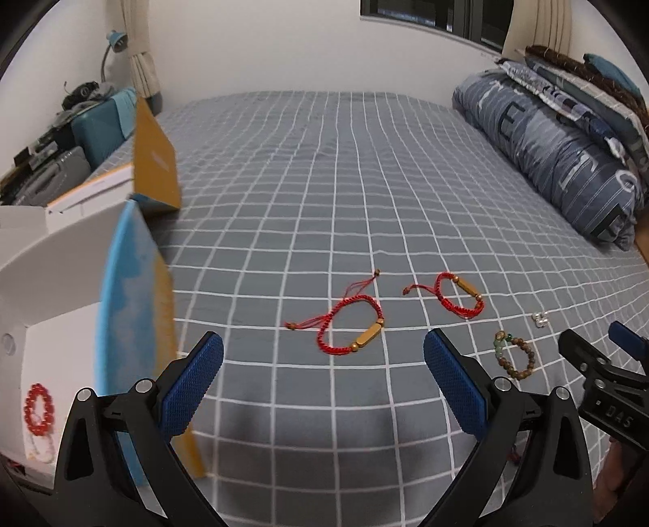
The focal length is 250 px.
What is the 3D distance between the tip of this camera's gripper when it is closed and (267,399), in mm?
106

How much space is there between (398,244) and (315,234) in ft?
0.371

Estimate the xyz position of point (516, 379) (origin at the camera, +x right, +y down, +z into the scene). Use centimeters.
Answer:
(20.6, 12.1, 18.5)

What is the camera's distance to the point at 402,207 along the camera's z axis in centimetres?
39.4

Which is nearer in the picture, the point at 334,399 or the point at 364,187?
the point at 334,399

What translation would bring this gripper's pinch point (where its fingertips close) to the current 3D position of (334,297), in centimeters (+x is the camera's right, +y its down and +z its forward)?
(1.2, -0.2, 12.7)

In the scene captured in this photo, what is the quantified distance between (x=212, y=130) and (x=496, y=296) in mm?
882

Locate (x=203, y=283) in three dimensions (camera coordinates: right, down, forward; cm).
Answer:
(-13.7, 2.1, 26.4)

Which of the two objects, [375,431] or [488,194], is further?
[488,194]

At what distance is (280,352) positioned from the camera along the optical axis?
8.43 inches

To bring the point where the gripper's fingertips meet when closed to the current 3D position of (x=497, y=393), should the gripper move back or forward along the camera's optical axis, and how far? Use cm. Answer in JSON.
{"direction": "back", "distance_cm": 7.2}

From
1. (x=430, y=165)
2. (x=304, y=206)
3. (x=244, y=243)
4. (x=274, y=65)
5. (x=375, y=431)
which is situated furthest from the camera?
(x=274, y=65)

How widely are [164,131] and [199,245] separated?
77.7cm

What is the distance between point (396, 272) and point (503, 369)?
17.1 centimetres

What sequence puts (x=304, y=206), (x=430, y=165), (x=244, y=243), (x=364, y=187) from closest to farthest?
(x=244, y=243), (x=304, y=206), (x=364, y=187), (x=430, y=165)

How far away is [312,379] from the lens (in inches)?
7.79

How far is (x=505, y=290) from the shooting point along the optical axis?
0.266 meters

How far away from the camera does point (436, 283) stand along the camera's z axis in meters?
0.266

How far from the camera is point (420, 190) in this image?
446 millimetres

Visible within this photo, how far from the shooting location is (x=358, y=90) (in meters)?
0.890

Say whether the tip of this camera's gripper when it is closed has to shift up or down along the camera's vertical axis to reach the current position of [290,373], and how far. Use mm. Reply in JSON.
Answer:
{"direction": "down", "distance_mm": 58}

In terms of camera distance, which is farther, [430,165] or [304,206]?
[430,165]

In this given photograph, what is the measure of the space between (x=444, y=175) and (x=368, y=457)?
56.8 centimetres

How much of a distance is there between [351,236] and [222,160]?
40.3 centimetres

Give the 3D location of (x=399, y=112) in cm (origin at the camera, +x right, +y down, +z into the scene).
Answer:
(29.0, -58.1, 78.1)

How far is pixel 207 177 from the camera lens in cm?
46.7

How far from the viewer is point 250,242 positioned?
0.319 meters
